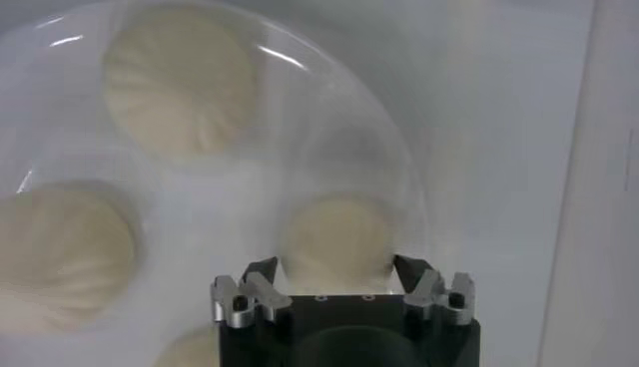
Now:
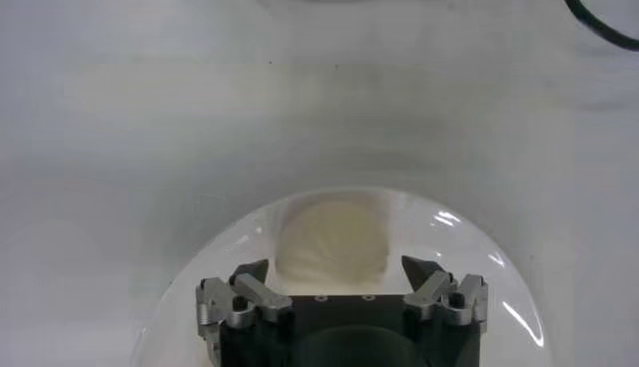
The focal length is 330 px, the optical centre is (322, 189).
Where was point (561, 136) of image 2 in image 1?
[475, 16]
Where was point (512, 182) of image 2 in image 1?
[417, 56]
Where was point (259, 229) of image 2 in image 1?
[88, 42]
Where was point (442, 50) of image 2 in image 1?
out of view
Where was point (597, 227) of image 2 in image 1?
[498, 124]
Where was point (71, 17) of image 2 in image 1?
out of view
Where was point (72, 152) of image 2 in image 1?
out of view
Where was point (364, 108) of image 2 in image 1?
out of view
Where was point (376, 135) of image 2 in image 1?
out of view
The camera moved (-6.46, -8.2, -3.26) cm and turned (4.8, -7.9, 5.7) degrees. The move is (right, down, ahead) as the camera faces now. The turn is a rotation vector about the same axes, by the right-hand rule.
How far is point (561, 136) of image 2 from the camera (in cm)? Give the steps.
Same point in image 1: (475, 16)
Lens distortion: small
Without the rotation = (475, 16) rotated by (-4.8, 7.9, -5.7) degrees = (508, 22)
Parallax in y = 22 - 136 = -114 px
Pixels from centre = 22 - 189 = -167 px
Depth = (focal length * move down - pixels from centre * move ahead) / parallax = (330 * (-8.2) - (-167) * (-3.26)) / (-114) = (-2706 - 544.42) / (-114) = -3250.42 / (-114) = 28.5 cm
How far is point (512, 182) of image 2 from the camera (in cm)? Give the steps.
Same point in image 1: (417, 56)
Lens distortion: small
Without the rotation = (417, 56) rotated by (-4.8, 7.9, -5.7) degrees = (452, 71)
Parallax in y = 71 - 182 = -111 px
Pixels from centre = 71 - 189 = -118 px
Depth = (focal length * move down - pixels from centre * move ahead) / parallax = (330 * (-8.2) - (-118) * (-3.26)) / (-111) = (-2706 - 384.68) / (-111) = -3090.68 / (-111) = 27.8 cm
